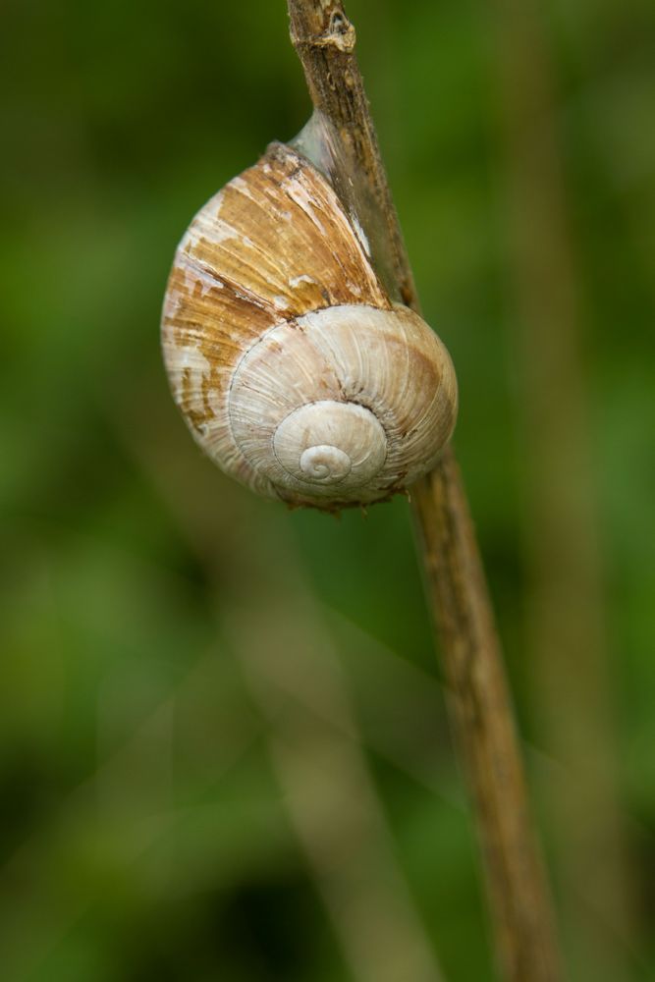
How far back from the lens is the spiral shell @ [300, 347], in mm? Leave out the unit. 148
